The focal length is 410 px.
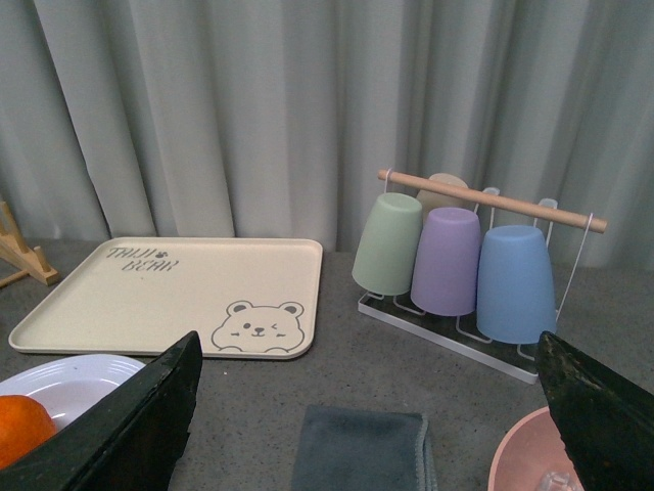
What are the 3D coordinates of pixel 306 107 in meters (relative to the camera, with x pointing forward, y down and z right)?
(0.577, -0.202, -0.030)

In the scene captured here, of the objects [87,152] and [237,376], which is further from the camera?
[87,152]

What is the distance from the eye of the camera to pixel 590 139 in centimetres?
60.7

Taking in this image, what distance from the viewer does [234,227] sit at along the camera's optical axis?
713mm

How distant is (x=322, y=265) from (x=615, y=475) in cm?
57.3

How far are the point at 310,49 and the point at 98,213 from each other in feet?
1.498

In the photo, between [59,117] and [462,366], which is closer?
[462,366]

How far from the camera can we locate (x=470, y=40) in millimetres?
535

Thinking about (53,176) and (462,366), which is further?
(53,176)

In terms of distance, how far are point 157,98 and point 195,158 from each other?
9.7cm

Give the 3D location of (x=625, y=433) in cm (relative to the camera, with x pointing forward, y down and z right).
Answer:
(7.3, 3.3, 5.4)

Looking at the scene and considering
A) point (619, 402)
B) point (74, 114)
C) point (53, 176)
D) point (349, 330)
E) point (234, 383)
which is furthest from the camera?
point (53, 176)

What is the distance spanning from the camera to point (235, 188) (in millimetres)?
670

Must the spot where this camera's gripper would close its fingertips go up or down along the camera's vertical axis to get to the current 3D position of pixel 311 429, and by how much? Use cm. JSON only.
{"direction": "down", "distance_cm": 14.6}

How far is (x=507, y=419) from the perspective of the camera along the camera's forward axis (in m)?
0.399

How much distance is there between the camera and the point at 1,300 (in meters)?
0.588

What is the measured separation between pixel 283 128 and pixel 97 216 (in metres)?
0.375

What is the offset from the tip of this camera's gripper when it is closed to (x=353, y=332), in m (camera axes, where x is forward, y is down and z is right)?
(0.411, 0.081, 0.024)

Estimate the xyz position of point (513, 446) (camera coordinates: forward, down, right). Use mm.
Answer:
(276, 134, 127)

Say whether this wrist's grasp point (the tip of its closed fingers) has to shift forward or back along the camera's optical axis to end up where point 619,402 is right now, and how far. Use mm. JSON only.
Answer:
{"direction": "back", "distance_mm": 26}

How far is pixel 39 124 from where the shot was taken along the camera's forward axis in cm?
61.0

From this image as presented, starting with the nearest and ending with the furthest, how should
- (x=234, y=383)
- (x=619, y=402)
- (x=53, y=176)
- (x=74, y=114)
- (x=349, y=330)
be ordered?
1. (x=619, y=402)
2. (x=234, y=383)
3. (x=349, y=330)
4. (x=74, y=114)
5. (x=53, y=176)

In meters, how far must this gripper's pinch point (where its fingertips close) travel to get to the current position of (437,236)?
0.348

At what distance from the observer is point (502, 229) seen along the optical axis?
40.8cm

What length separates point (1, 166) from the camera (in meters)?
0.680

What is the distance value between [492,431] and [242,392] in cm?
25.4

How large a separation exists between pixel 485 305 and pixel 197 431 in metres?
0.316
